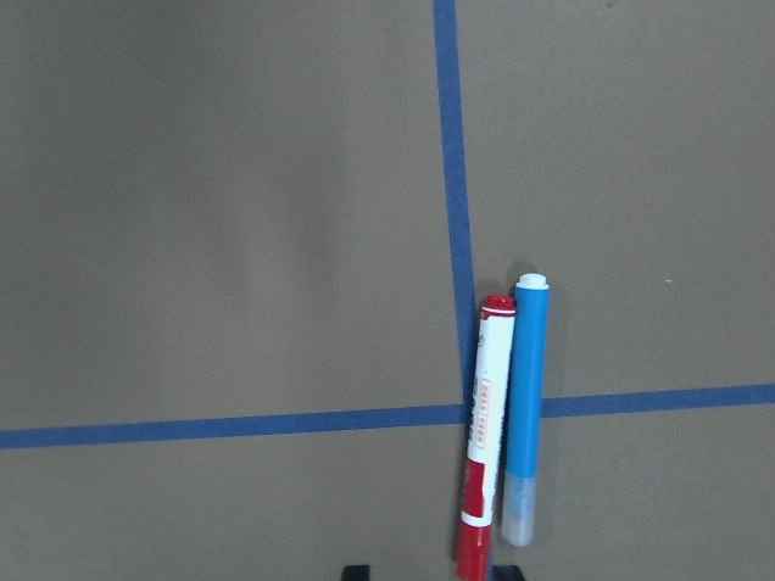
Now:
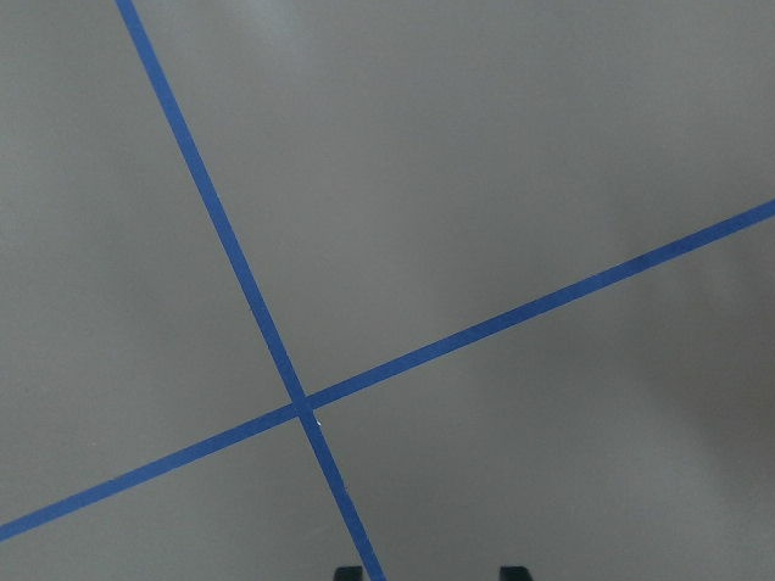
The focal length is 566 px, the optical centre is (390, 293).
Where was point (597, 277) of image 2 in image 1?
[110, 427]
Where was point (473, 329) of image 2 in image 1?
out of view
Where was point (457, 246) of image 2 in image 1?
out of view
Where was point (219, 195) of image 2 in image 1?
out of view
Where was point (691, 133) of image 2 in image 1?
[276, 293]
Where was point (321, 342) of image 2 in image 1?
out of view
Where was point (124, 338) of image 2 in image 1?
out of view
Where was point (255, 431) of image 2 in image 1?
out of view
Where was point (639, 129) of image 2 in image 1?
[210, 265]
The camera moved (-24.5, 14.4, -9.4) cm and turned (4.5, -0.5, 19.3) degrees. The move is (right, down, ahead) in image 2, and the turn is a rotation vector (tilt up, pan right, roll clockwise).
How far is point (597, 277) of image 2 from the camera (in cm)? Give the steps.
In image 1: (110, 427)
Lens distortion: small
Corrected for the turn = (110, 427) rotated by (-4.5, 0.5, -19.3) degrees = (177, 561)
Parallax in x = 177 − 597 = -420 px
Pixels from centre = 177 − 390 = -213 px
Depth = (focal length × move right − pixels from centre × move ahead) / parallax = (566 × (-24.5) − (-213) × (-9.4)) / (-420) = (-13867 − 2002.2) / (-420) = -15869.2 / (-420) = 37.8 cm
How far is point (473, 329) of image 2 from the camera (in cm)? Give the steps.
In image 1: out of view, so can't triangulate
Depth ≈ 37.8 cm
